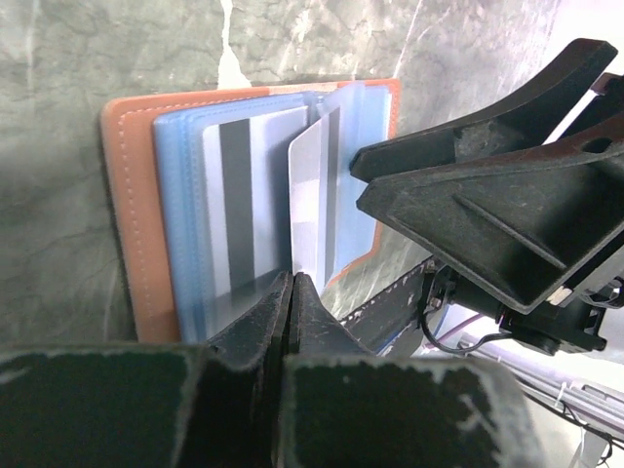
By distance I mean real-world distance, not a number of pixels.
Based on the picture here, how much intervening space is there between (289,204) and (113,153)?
66 millimetres

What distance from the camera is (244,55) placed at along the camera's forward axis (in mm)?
120

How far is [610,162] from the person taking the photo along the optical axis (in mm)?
126

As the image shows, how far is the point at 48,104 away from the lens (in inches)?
3.23

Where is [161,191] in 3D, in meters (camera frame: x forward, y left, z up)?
(0.105, 0.041, 0.012)

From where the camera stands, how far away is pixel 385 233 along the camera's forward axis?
262 millimetres

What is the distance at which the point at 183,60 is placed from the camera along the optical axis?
104mm

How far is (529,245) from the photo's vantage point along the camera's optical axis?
142 mm

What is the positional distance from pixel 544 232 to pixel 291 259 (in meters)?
0.10

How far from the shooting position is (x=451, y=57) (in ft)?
0.85

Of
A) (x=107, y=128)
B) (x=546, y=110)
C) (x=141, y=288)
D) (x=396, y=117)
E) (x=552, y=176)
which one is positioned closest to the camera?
(x=107, y=128)

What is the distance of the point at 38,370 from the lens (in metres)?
0.03

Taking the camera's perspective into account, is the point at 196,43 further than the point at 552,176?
No

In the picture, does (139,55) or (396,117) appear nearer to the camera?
(139,55)

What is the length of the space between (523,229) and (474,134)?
5.6cm

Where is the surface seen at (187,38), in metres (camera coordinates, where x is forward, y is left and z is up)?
(0.103, 0.034, 0.054)

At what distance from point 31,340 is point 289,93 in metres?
0.11

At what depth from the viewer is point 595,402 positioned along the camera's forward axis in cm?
66.0

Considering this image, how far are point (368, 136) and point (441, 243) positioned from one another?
0.222 ft

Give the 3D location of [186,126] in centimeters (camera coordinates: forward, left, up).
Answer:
(10.0, 3.3, 2.9)

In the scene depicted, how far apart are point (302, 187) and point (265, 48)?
5.0 cm

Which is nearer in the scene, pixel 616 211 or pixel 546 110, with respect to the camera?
pixel 616 211

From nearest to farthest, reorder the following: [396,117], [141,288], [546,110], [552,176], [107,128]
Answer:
[107,128]
[141,288]
[552,176]
[546,110]
[396,117]
